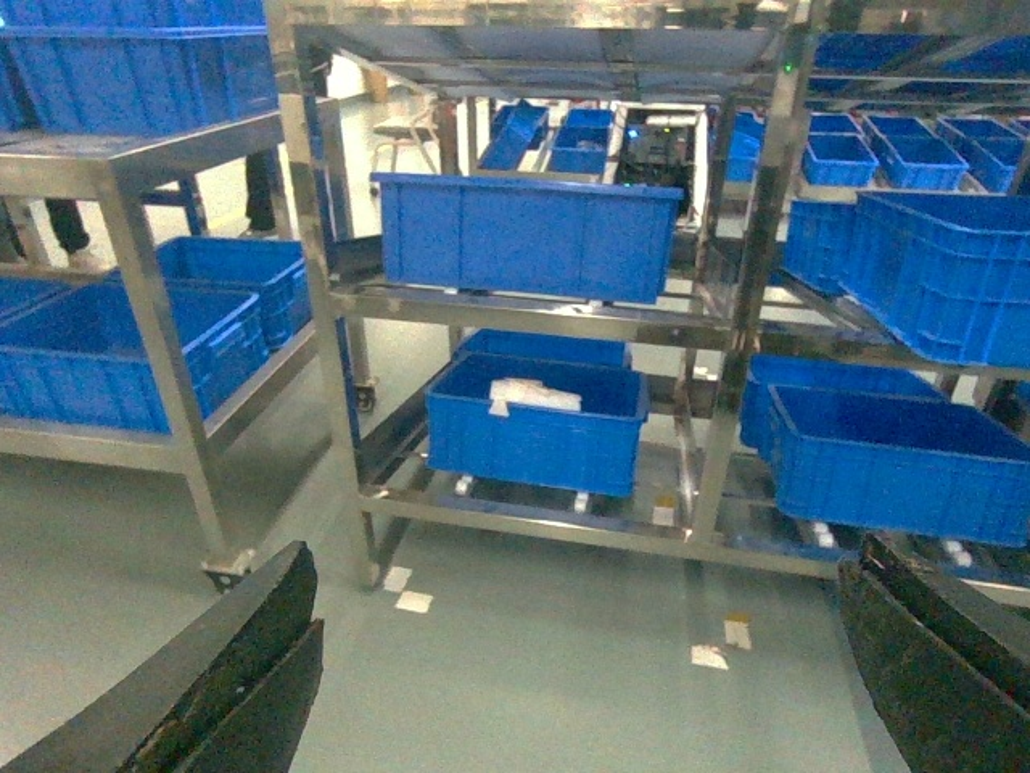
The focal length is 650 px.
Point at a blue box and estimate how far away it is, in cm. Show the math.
Pixel: (541, 446)
Opposite edges: (426, 405), (638, 435)
Apparent size = √((638 − 426)² + (435 − 405)²) = 214 px
Real size ≈ 40.9 cm
Distance = focal length × real size / apparent size = 650 × 40.9 / 214 = 124.2 cm
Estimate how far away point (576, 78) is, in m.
1.183
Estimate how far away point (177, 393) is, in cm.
111.1
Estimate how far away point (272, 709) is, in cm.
8.9
